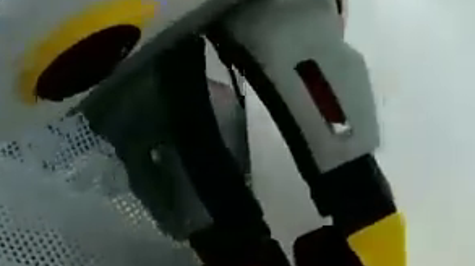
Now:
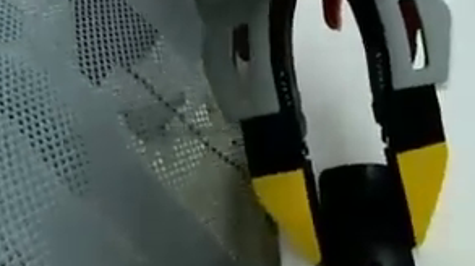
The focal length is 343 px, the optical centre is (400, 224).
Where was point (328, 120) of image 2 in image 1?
hidden
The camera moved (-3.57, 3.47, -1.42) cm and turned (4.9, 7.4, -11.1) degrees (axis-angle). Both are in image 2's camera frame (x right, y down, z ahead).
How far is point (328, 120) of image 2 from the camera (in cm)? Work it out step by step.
Same point in image 1: hidden, so can't triangulate
Estimated depth ≈ 21.0 cm
